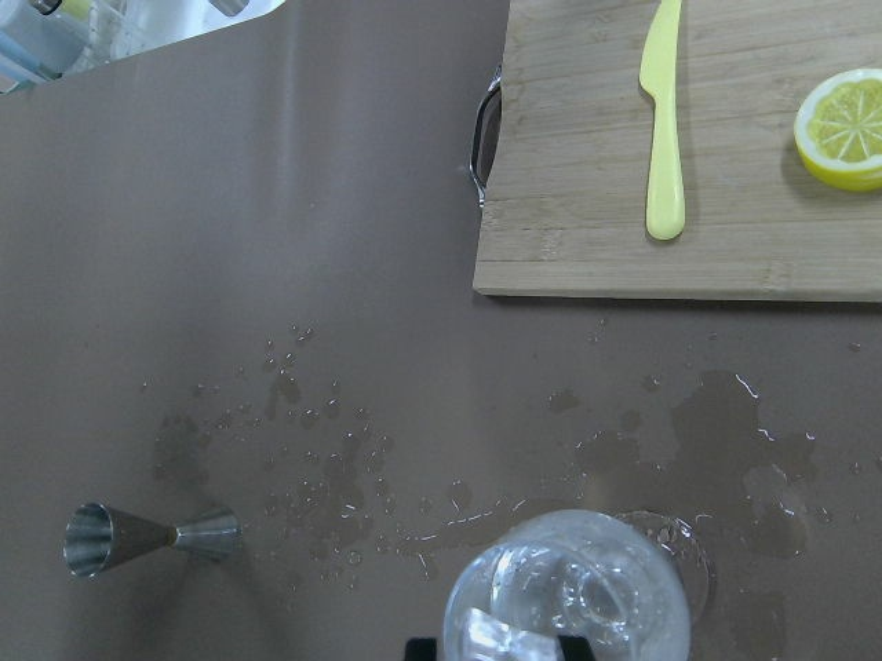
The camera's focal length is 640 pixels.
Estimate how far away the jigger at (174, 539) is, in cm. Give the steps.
Real span ≈ 12.5 cm
Edge pixels: (65, 539), (240, 539)
Span in pixels = 240 - 65 = 175 px
Depth = focal length * real span / span in pixels = 640 * 12.5 / 175 = 45.7 cm
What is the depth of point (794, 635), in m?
0.33
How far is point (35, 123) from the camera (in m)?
0.80
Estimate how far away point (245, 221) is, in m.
0.58
